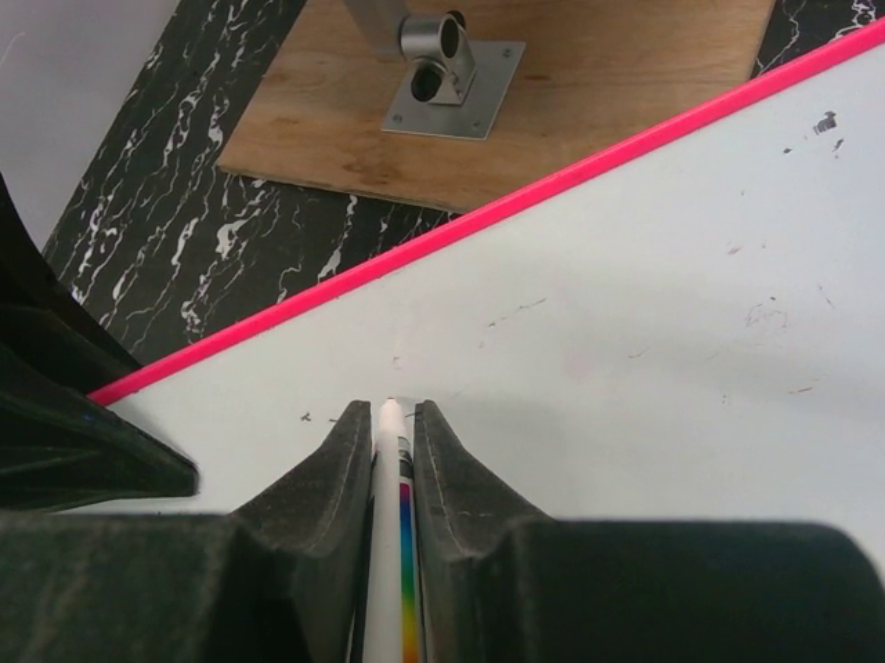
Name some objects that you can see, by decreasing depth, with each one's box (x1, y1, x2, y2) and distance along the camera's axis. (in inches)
1. metal mounting bracket: [344, 0, 525, 140]; 18.6 in
2. wooden board: [218, 0, 772, 211]; 18.1 in

